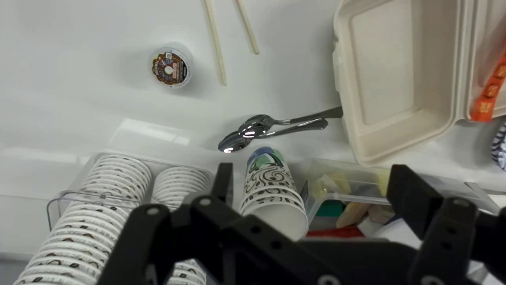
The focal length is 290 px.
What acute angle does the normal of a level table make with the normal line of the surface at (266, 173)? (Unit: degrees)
82 degrees
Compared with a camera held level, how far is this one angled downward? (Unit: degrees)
54 degrees
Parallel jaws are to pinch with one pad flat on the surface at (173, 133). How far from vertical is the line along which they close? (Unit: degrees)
0 degrees
